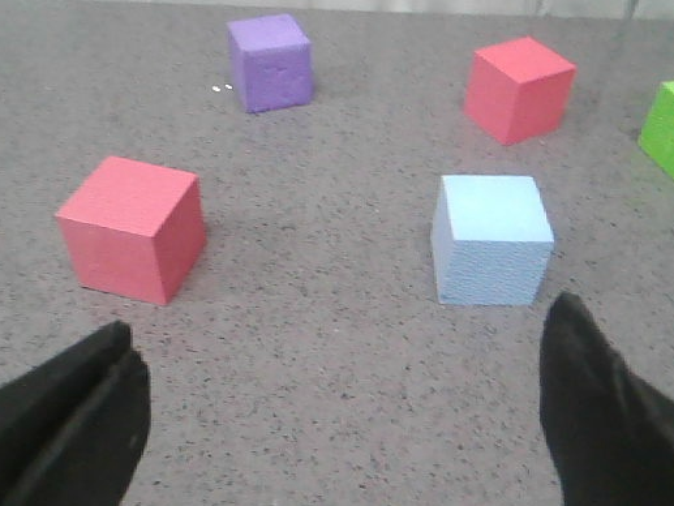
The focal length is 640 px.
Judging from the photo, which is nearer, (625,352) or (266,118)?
(625,352)

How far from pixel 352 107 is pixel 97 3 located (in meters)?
0.349

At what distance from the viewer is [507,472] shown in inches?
13.00

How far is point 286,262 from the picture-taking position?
0.435 m

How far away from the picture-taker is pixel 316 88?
59.8 centimetres

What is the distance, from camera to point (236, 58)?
546 mm

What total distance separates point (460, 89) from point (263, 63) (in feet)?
0.624

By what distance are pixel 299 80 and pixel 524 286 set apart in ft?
0.919

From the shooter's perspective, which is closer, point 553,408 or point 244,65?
point 553,408

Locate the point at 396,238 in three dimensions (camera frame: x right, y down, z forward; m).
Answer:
(0.043, -0.011, 0.452)

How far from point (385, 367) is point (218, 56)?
0.397 m

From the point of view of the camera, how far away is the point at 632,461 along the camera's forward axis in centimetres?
8.1

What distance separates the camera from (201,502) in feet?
1.048

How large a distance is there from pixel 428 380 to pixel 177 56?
0.431 metres

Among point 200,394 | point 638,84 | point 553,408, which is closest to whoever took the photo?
point 553,408

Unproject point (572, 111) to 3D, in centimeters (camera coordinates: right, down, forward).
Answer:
(21.5, -12.9, 57.4)

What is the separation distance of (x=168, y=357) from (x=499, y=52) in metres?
0.356

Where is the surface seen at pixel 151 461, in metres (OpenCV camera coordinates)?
(-0.094, 0.105, 0.335)

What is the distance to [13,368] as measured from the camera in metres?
0.374

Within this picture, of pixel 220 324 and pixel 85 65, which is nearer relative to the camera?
pixel 220 324

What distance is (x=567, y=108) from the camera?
1.888ft

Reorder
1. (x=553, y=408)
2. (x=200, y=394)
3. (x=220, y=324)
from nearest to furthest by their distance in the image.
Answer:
(x=553, y=408) → (x=200, y=394) → (x=220, y=324)

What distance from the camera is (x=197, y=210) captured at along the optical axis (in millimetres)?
418
